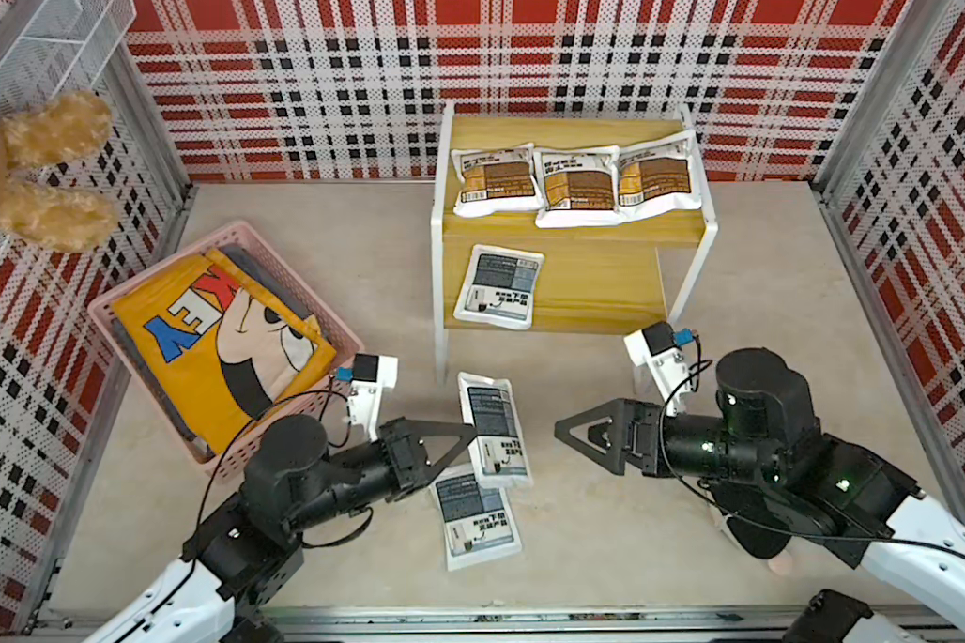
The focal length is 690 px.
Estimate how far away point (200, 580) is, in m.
0.56
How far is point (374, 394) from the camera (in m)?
0.70
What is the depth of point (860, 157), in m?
1.18
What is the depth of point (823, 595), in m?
0.68
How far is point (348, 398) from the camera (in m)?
0.70
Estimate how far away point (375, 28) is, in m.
1.05
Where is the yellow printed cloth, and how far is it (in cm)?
(228, 346), 94.9 cm
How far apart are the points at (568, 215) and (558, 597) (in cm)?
46.1
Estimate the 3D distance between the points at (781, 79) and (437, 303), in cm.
71.4
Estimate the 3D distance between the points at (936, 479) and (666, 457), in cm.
53.5
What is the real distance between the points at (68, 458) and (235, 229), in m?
0.39
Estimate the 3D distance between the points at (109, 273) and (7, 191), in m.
0.47
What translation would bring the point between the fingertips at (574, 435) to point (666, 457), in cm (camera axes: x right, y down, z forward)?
7.4, 0.0, -7.6
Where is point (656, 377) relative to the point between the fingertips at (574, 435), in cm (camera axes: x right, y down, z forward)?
7.3, -6.8, -4.7
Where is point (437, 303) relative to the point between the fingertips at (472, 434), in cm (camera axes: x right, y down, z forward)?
-4.2, -12.9, 9.5
